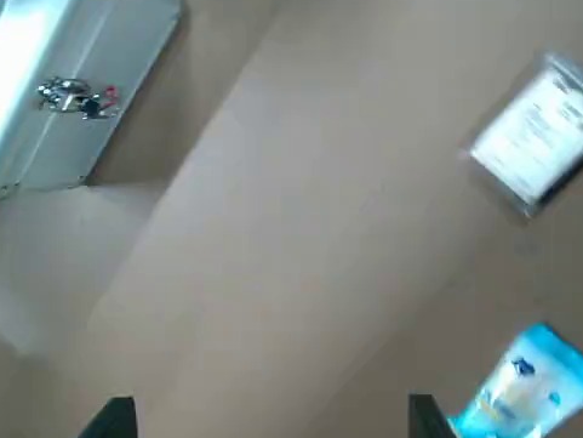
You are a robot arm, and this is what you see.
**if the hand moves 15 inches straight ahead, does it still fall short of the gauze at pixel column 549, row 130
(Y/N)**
N

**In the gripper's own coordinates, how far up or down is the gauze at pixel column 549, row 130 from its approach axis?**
up 4.6 inches

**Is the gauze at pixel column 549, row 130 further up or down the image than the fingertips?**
up

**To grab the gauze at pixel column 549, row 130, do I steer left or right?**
right

